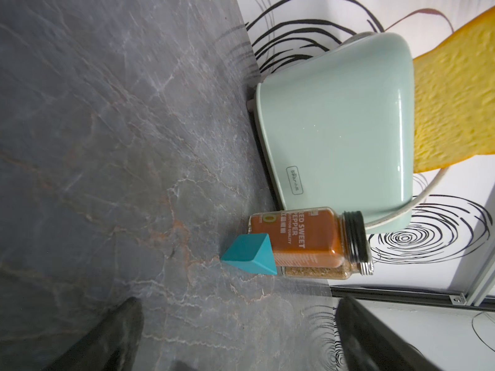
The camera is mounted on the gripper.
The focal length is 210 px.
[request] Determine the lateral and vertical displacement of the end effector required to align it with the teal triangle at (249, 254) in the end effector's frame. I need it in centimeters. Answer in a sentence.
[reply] The sideways and vertical offset from the gripper's axis to the teal triangle at (249, 254) is 0.9 centimeters right and 2.8 centimeters down.
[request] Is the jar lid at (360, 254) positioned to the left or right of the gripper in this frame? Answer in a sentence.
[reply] To grasp the jar lid at (360, 254), the jaws have to slide right.
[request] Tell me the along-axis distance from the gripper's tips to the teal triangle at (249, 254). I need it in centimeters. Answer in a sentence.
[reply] The axial distance from the jaws to the teal triangle at (249, 254) is 6.0 centimeters.
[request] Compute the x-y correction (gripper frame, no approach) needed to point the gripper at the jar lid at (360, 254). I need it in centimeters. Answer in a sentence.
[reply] To line the gripper up with the jar lid at (360, 254) in its own frame, it should move 9.9 centimeters right and 3.3 centimeters down.
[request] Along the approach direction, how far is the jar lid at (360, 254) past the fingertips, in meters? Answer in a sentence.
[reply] Measured along the approach axis, the fingertips are short of the jar lid at (360, 254) by 0.064 meters.
